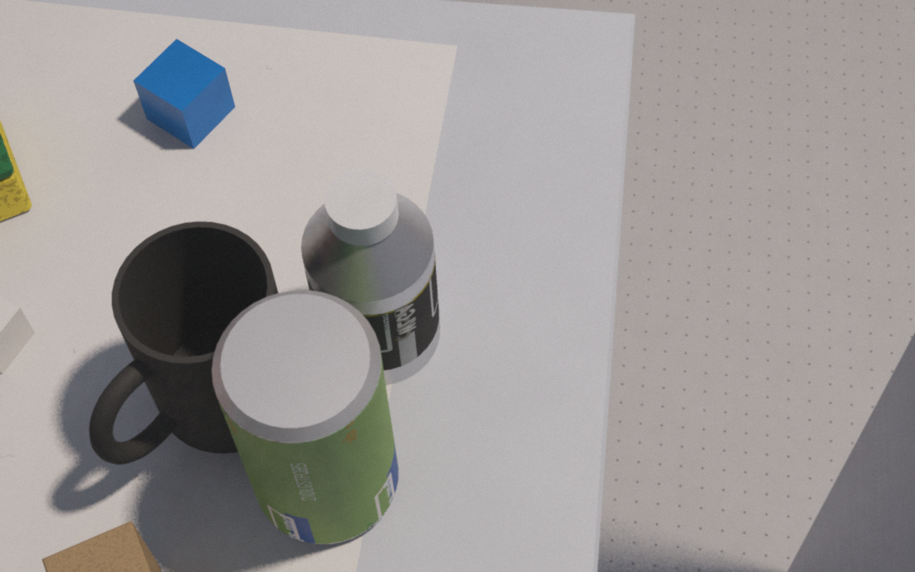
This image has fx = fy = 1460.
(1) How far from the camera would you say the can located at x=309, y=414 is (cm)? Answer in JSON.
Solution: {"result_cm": 55.2}
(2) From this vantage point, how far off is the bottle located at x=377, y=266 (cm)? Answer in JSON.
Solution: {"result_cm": 61.5}
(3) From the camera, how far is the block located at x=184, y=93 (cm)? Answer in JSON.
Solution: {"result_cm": 73.9}
